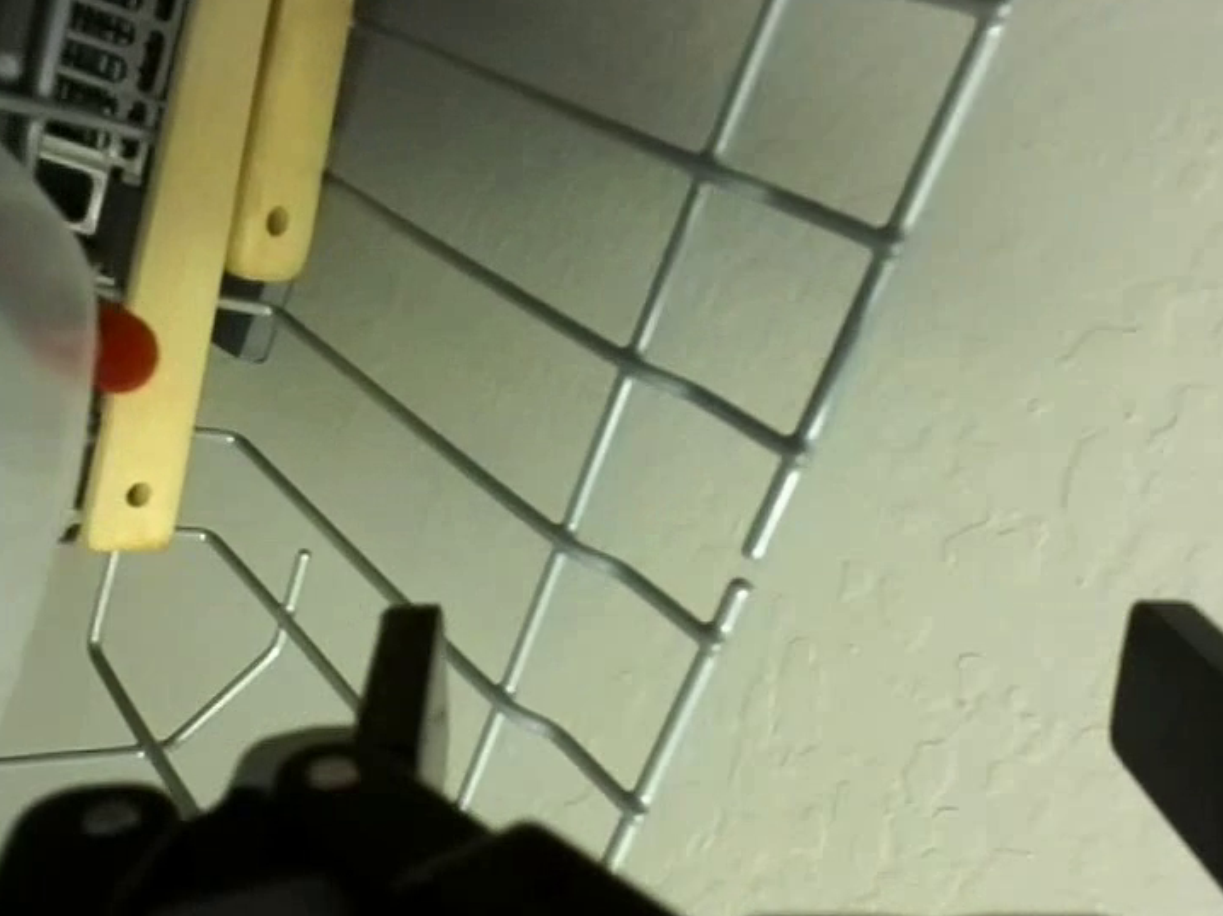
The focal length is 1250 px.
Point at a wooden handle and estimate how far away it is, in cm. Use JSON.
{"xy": [137, 472], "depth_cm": 33.7}
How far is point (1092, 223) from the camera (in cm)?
32.7
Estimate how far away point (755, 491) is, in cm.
39.8
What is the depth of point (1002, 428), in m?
0.34
